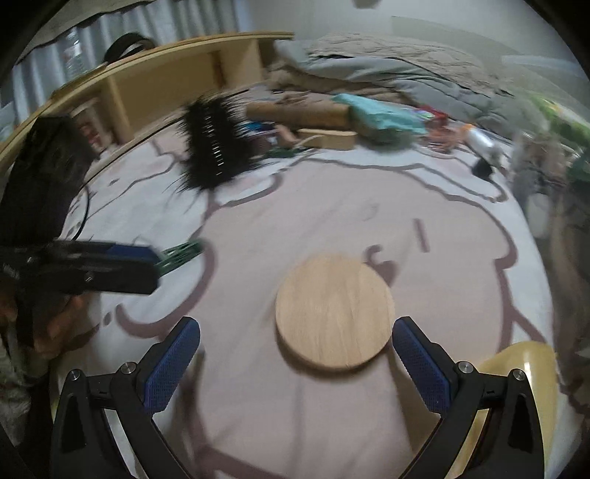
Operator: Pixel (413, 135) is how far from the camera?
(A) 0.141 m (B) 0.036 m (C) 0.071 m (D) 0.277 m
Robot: D
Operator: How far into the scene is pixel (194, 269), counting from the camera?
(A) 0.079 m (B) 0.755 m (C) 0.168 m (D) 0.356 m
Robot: C
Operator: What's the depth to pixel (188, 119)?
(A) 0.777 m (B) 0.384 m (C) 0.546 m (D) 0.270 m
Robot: D
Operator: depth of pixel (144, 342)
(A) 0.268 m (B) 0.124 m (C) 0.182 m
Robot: B
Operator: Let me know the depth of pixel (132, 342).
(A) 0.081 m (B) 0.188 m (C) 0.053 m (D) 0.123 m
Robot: D
